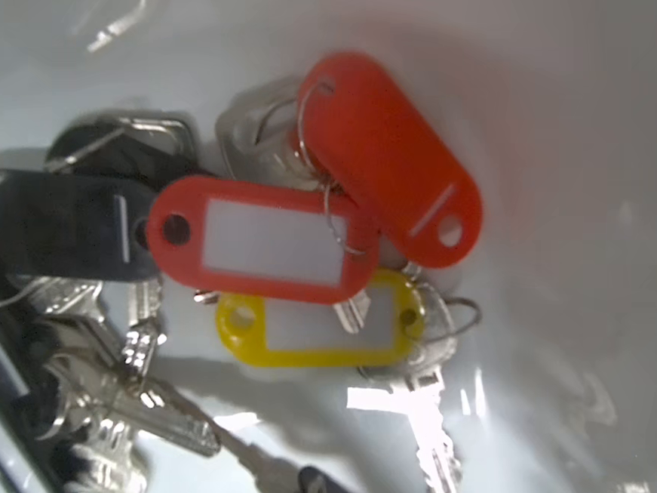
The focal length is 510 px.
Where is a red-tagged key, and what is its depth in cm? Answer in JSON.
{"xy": [236, 236], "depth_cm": 10.6}
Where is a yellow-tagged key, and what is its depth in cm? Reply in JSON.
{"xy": [271, 331], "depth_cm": 11.7}
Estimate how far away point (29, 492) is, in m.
0.13
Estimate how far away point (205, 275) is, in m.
0.11
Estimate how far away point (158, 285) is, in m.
0.12
